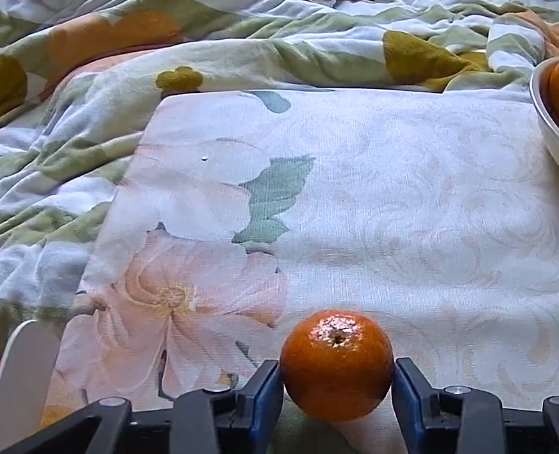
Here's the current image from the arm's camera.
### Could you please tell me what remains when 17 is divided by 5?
A remainder of 2.

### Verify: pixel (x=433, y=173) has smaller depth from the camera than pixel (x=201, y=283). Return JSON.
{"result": false}

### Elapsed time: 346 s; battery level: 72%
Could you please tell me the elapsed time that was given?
346 s

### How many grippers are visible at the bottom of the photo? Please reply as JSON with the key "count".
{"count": 1}

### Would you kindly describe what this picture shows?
A dark gripper has its fingers on either side of a round citrus fruit above a pale flower-patterned surface, with rumpled patterned fabric behind and part of a bowl at the right edge.

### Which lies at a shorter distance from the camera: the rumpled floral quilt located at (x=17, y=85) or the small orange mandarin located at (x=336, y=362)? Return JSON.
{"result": "small orange mandarin"}

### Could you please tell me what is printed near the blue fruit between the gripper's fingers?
The fruit is orange, not blue; a flower is printed nearby.

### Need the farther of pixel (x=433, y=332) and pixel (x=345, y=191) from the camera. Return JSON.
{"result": "pixel (x=345, y=191)"}

